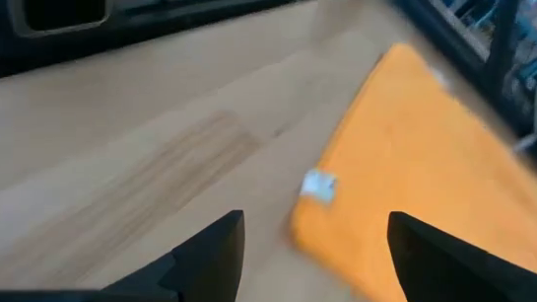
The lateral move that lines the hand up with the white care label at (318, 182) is 1.4 cm to the right.
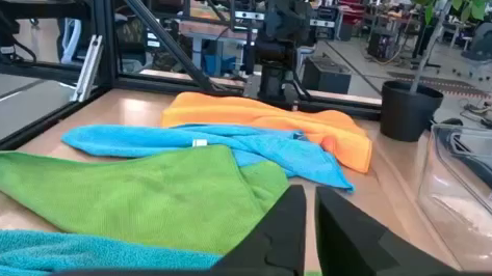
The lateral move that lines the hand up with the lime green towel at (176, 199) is 13.4 cm to the left.
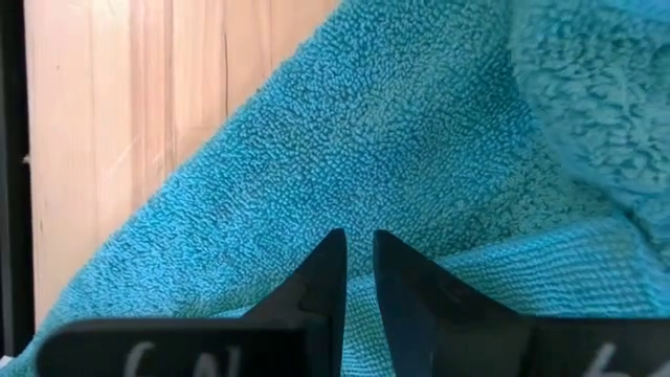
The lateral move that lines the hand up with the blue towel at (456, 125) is 3.0 cm to the right.
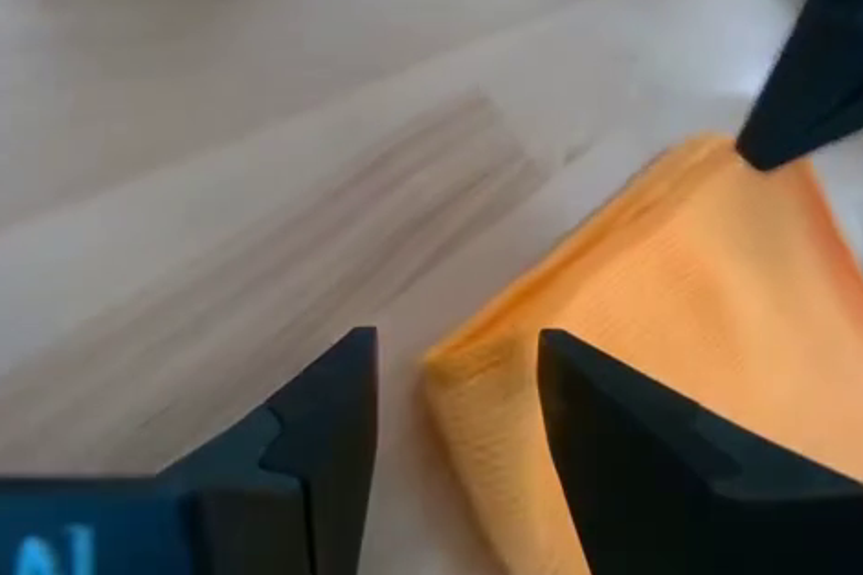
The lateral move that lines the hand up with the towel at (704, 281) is 8.6 cm to the right.
